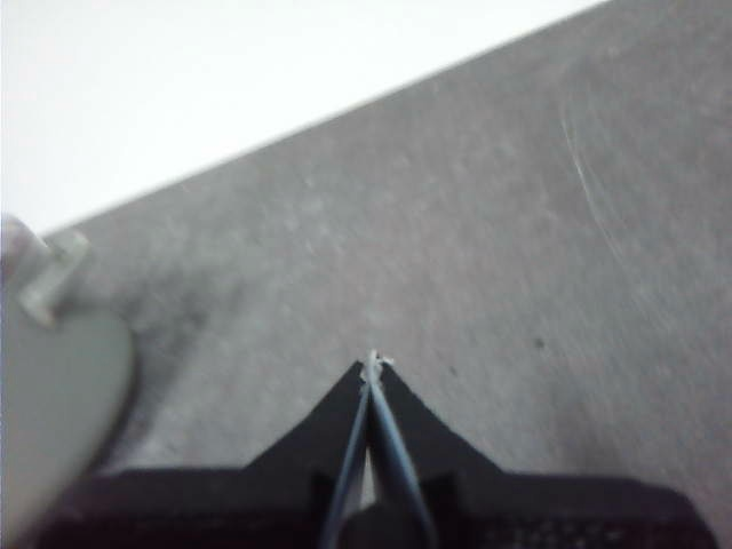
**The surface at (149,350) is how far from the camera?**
449 mm.

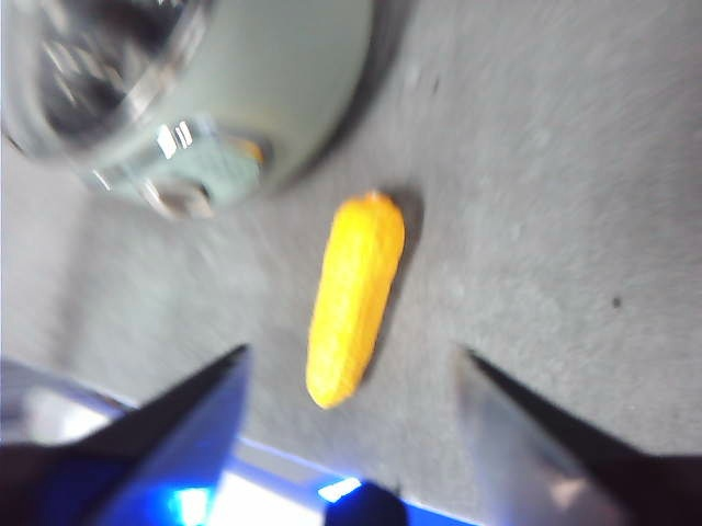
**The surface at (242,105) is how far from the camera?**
261 mm.

